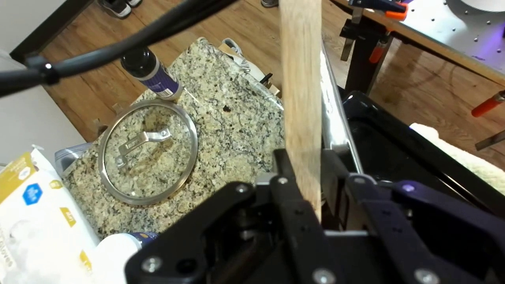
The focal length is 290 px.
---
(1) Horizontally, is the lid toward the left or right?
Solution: left
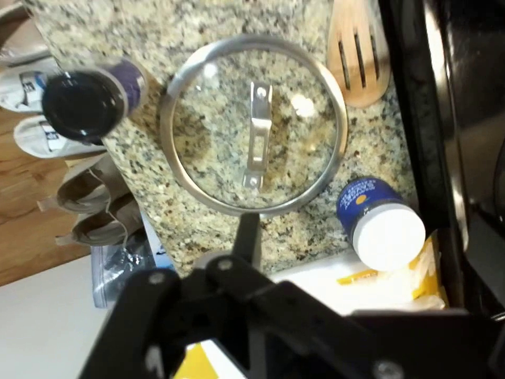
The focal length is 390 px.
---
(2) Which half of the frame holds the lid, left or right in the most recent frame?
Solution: right
